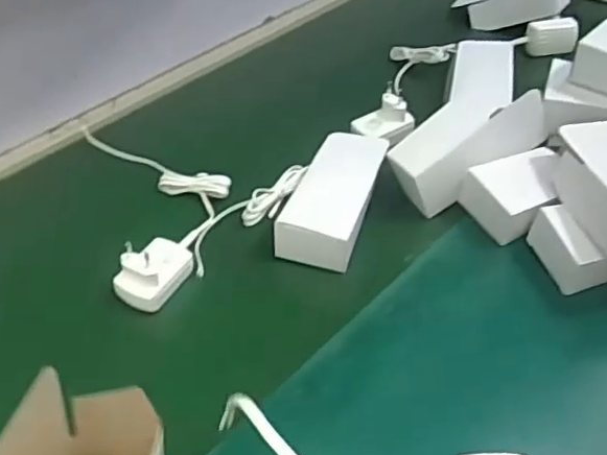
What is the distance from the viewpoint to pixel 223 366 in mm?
558

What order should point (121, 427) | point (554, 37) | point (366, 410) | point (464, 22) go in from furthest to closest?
1. point (464, 22)
2. point (554, 37)
3. point (366, 410)
4. point (121, 427)

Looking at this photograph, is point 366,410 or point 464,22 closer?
point 366,410

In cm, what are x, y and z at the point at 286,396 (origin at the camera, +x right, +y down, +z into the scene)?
(-1.2, 12.3, 48.1)

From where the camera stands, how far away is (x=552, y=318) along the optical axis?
51.9 cm

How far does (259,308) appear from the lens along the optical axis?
0.563 m

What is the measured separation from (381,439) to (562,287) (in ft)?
0.647

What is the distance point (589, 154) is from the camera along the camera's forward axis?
56.3 cm

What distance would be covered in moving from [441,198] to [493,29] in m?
0.384

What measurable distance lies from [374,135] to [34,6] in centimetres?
44.0

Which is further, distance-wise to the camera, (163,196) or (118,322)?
(163,196)

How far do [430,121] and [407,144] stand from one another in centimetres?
3.0

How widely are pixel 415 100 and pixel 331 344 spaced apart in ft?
1.252

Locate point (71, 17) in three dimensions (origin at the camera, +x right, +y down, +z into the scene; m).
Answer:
(-0.287, -0.261, 0.814)

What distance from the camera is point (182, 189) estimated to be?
64.1 centimetres

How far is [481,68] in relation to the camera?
2.336ft

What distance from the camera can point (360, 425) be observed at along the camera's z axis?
1.540 ft

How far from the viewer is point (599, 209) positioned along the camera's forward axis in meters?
0.500

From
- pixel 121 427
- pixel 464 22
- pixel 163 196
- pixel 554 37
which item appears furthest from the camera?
pixel 464 22

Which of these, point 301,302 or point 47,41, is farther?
point 47,41

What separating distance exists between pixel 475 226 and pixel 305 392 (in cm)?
22.3

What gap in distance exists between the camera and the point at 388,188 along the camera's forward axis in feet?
2.094

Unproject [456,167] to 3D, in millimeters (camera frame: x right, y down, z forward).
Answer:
(137, -54, 577)
